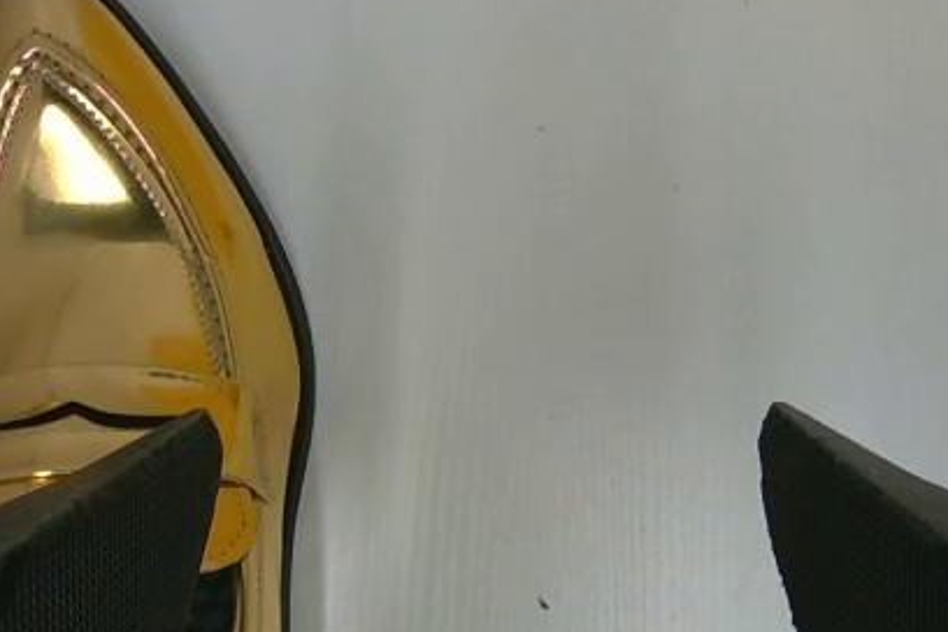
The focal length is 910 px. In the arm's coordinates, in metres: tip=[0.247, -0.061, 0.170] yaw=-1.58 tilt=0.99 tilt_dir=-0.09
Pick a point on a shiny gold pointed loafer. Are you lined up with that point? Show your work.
Shiny gold pointed loafer: at (124, 296)
Spot straight below the gripper: (428, 416)
Gap right in the picture ≈ -0.086 m
Gap up in the picture ≈ 0.033 m
Picture right, in the arm's axes = (cos(yaw), sin(yaw)) = (cos(-1.58), sin(-1.58)) = (-0.009, -1.000)
Picture up, in the arm's axes = (-sin(yaw), cos(yaw)) = (1.000, -0.009)
Move = gap right × picture right + gap up × picture up = -0.086 × (-0.009, -1.000) + 0.033 × (1.000, -0.009) = (0.034, 0.086) m
New position = tip + move = (0.247, -0.061) + (0.034, 0.086) = (0.281, 0.025) m
Length of the move = √(0.034² + 0.086²) = 0.092 m
Lined up (within 0.02 m)? 0.092 ≥ 0.02, so no
